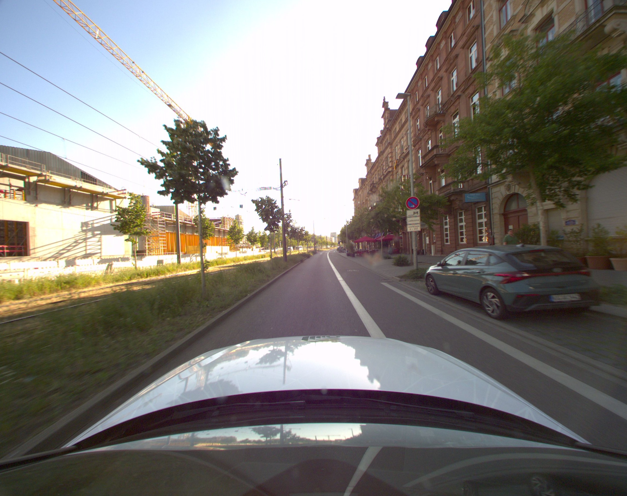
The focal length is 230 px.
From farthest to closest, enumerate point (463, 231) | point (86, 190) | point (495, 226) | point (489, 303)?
1. point (86, 190)
2. point (463, 231)
3. point (495, 226)
4. point (489, 303)

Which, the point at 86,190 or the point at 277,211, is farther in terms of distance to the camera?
the point at 86,190

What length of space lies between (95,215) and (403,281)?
3999 centimetres

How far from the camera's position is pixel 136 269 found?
16.9 meters

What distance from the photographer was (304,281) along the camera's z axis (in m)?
11.0

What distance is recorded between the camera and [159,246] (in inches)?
1476

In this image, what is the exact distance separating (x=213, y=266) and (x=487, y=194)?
2520 cm

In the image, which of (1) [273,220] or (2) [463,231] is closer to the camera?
(1) [273,220]

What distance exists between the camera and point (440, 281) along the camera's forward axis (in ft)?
22.3

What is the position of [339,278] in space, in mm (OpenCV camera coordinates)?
(1159, 1631, 12269)

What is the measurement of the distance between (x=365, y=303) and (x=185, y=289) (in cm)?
496

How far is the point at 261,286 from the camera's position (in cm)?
919

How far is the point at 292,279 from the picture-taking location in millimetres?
11865

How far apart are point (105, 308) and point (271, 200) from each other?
13.1 metres

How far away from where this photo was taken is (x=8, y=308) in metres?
7.80

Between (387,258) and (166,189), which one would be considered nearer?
(166,189)

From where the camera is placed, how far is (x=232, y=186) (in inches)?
296

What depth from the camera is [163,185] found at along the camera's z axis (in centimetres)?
675

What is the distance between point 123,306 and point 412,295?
758 cm

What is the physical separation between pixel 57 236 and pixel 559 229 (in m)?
44.7

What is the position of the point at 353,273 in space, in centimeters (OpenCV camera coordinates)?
(220, 163, 1461)

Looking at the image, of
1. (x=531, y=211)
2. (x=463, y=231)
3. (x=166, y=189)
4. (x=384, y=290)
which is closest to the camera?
(x=166, y=189)

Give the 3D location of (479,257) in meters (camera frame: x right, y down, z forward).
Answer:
(3.90, 0.26, 5.67)
